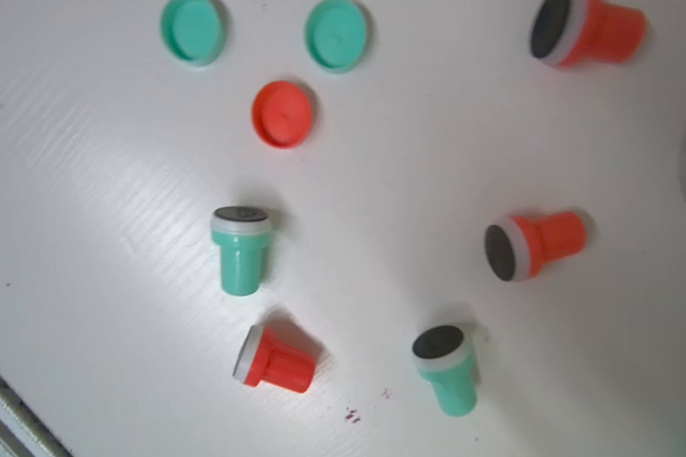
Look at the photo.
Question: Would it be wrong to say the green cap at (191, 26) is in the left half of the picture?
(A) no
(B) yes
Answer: (A) no

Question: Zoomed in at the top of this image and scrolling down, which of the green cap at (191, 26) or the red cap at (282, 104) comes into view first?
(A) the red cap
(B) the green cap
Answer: (B) the green cap

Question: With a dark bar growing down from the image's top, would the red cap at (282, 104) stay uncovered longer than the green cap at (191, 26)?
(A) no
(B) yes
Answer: (B) yes

